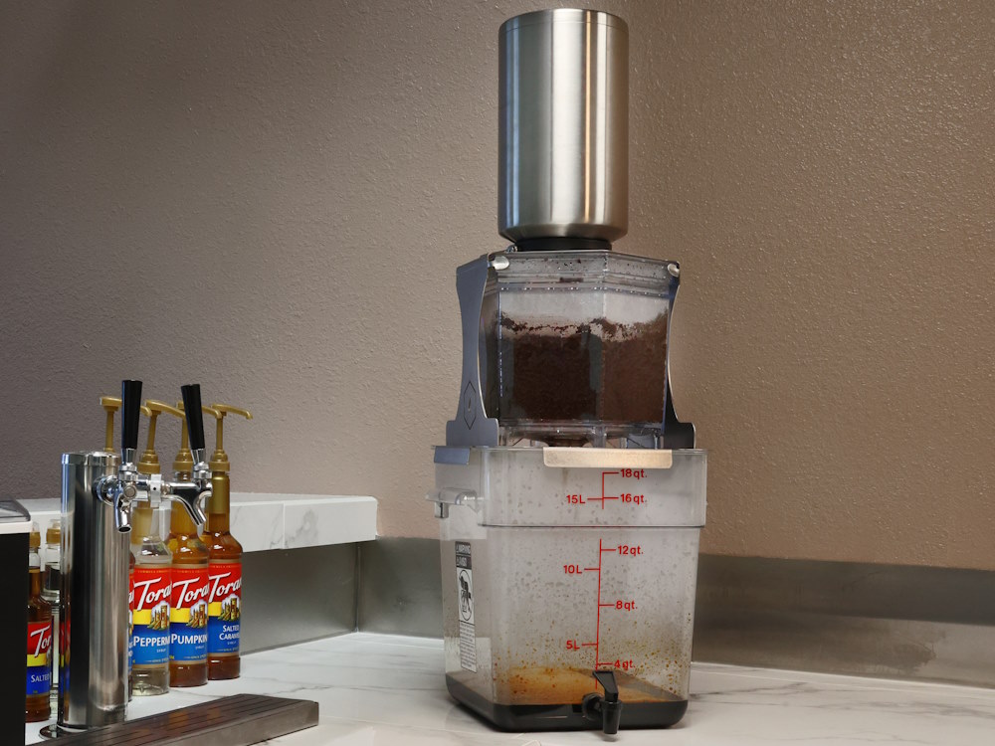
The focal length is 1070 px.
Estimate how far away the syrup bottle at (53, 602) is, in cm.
109.5
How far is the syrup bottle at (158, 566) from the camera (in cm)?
118.7
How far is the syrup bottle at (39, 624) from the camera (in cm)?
105.3
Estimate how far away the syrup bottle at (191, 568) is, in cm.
126.4
